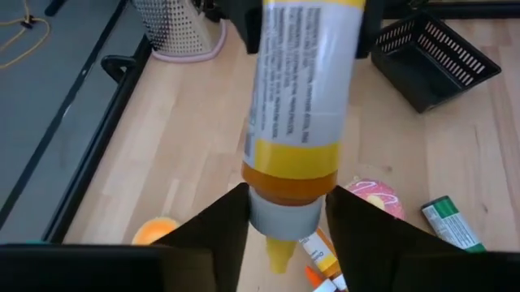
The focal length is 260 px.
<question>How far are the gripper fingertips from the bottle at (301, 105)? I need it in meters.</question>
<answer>0.044 m</answer>
